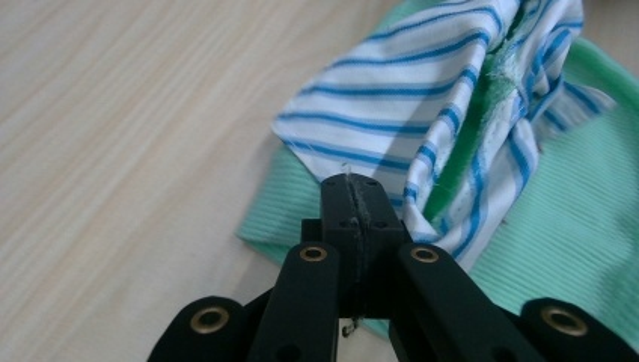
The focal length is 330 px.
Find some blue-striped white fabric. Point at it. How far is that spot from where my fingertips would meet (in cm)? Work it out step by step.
Where the fingertips would meet: pixel (347, 202), depth ≈ 11.4 cm
Blue-striped white fabric: pixel (371, 121), depth ≈ 13.5 cm
Forward = object depth - fingertip depth = 13.5 - 11.4 = 2.1 cm
Right of the fingertips ≈ 1.2 cm
Down from the fingertips ≈ -3.2 cm
Total distance = √(forward² + right² + down²) = √(2.1² + 1.2² + (-3.2)²) = 4.0 cm
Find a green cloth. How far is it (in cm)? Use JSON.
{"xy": [559, 254], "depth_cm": 13.7}
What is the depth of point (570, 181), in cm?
15.0
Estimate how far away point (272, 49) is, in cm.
18.6
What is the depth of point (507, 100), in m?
0.124
